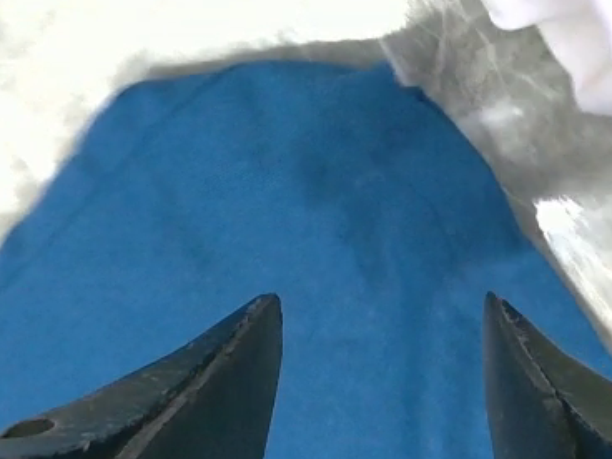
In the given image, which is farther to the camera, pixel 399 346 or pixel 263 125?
pixel 399 346

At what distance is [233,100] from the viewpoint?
0.169 metres

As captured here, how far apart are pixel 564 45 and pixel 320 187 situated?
0.236 ft

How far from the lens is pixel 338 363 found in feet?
0.679

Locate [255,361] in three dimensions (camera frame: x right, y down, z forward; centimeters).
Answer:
(-0.9, 2.5, 12.8)

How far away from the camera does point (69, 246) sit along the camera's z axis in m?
0.219

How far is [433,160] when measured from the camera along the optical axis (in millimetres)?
158

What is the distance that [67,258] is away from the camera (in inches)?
8.75

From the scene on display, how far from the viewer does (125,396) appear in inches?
3.70

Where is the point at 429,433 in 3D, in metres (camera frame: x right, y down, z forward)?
(0.040, 0.067, 0.210)

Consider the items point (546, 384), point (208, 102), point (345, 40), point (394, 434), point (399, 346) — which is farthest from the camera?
point (394, 434)

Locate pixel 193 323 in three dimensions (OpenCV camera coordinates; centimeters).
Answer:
(-3.5, 3.0, 21.8)

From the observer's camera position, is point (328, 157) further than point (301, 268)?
No

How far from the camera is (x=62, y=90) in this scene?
187 millimetres

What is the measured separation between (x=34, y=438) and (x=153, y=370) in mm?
31

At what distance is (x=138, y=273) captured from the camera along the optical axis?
21.5cm

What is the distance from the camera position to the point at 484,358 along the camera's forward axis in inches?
5.56

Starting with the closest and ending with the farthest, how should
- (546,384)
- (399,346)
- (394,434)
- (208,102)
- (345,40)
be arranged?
(546,384) < (345,40) < (208,102) < (399,346) < (394,434)

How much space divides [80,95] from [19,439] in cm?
12.9

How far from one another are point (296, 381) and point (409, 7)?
0.127 m

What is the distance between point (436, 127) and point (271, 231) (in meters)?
0.059

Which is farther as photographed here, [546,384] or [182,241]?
[182,241]

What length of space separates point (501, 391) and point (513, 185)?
5.9 centimetres
